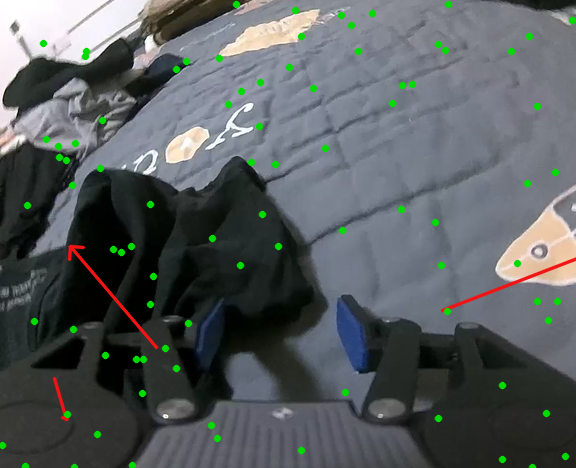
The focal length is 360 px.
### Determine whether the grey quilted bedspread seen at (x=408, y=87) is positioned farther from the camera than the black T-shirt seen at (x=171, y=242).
yes

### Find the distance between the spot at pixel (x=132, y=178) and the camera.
21.0 cm

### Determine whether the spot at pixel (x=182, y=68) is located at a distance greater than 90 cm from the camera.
no

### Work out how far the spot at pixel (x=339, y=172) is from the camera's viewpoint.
24.8 cm

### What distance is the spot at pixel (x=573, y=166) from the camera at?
15.9 cm

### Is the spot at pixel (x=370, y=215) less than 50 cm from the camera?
yes

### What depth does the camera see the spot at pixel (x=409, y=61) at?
31.5 cm

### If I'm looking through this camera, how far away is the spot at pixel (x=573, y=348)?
10.8 cm

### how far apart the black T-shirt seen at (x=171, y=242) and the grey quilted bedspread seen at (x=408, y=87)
23.4 cm

